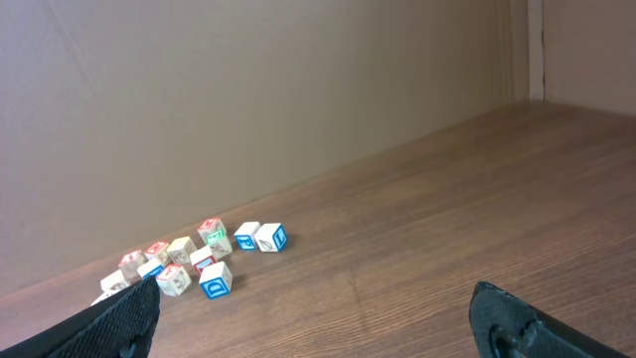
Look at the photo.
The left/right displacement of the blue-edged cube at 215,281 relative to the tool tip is 13 centimeters left.
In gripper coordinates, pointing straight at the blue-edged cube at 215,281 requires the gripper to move down.
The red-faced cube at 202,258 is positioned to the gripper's left.
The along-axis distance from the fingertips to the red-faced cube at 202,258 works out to 29 centimeters.
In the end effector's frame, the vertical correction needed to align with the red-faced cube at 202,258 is 22 centimeters down.
